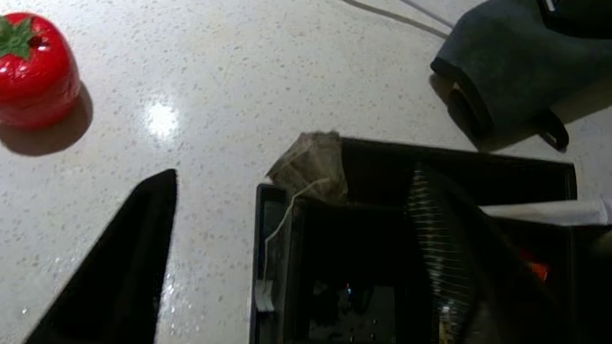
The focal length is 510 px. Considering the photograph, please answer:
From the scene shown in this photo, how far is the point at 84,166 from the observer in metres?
0.362

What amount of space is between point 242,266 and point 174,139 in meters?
0.114

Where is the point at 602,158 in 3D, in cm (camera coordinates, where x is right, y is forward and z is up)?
(24.0, 44.0, 1.0)

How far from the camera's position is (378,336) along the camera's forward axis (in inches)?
12.74

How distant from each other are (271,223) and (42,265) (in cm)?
15.6

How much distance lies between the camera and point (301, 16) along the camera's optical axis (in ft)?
1.522

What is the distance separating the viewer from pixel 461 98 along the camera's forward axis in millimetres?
426

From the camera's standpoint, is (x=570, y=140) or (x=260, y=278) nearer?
(x=260, y=278)

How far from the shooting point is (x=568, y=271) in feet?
0.981

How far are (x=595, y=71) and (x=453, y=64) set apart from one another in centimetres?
11.2

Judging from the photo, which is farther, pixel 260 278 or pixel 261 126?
pixel 261 126

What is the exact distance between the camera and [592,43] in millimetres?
450

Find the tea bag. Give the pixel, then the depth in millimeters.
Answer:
(312,164), 262 millimeters

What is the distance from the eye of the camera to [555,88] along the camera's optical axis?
0.423 meters

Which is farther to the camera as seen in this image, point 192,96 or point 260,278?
point 192,96

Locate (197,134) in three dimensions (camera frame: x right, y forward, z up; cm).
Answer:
(-8.5, 38.8, 2.9)

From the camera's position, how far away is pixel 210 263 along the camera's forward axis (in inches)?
13.30

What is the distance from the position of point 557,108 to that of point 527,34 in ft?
0.228
